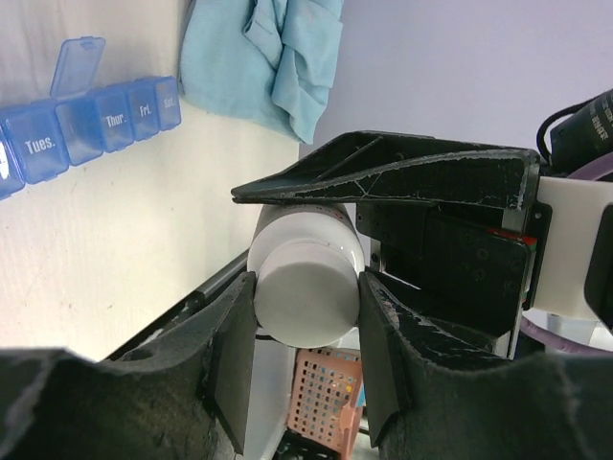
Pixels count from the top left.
From where this photo was taken, how far away is the spot at pixel column 258, row 104? Roughly is fine. Say it as you would aloud.
Nineteen inches.
From where this photo was taken, how far away is the spot at pixel column 306, row 22? Roughly is fine. Say it as you would aloud.
Nineteen inches.
From where this photo was taken, how far away is the spot at pixel column 513, row 217? Roughly is fine. Say it as you would aloud.
Six inches.
From where this photo was taken, how far away is the spot at pixel column 12, row 236? Roughly is fine. Say it as you would aloud.
Nine inches.
